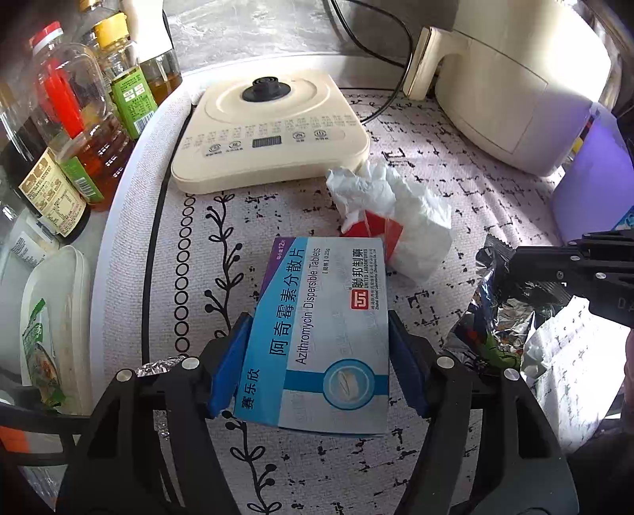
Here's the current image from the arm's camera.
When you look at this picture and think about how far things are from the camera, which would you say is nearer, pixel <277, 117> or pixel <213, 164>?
pixel <213, 164>

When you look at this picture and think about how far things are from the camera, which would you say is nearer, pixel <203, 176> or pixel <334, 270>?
pixel <334, 270>

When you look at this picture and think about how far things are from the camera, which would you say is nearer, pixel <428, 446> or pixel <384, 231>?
pixel <428, 446>

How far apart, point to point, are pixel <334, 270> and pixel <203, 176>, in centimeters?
12.1cm

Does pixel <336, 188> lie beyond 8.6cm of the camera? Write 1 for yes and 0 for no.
1

